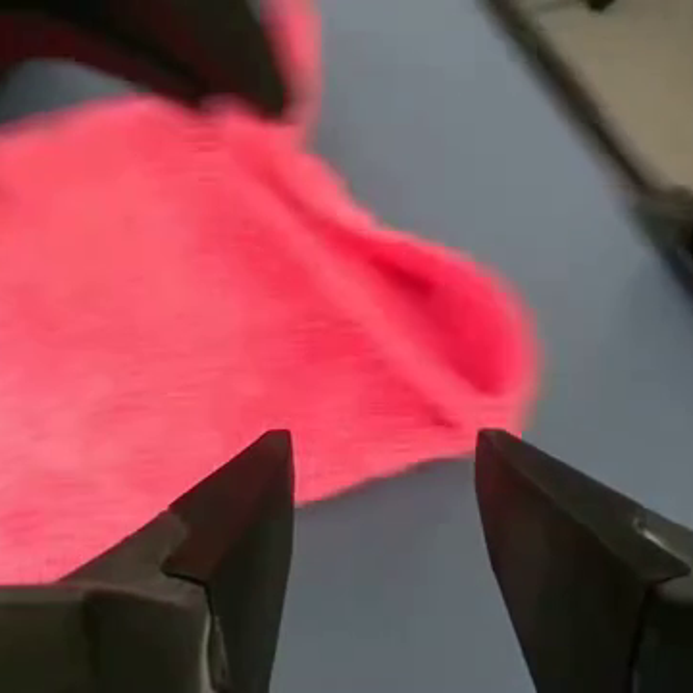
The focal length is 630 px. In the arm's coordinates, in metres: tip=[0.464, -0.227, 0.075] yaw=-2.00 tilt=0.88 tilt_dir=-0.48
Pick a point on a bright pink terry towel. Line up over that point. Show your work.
Bright pink terry towel: pixel (27, 308)
Going straight down, the gripper lands at: (351, 544)
Error right in the image ≈ -0.093 m
Error up in the image ≈ 0.061 m
Image right, in the arm's axes = (cos(yaw), sin(yaw)) = (cos(-2.00), sin(-2.00)) = (-0.416, -0.909)
Image up, in the arm's axes = (-sin(yaw), cos(yaw)) = (0.909, -0.416)
Move = error right × image right + error up × image up = -0.093 × (-0.416, -0.909) + 0.061 × (0.909, -0.416) = (0.094, 0.059) m
Goal = tip + move = (0.464, -0.227) + (0.094, 0.059) = (0.558, -0.168) m
Length of the move = √(0.094² + 0.059²) = 0.111 m
Lined up before moving (within 0.02 m)? 0.111 ≥ 0.02, so no
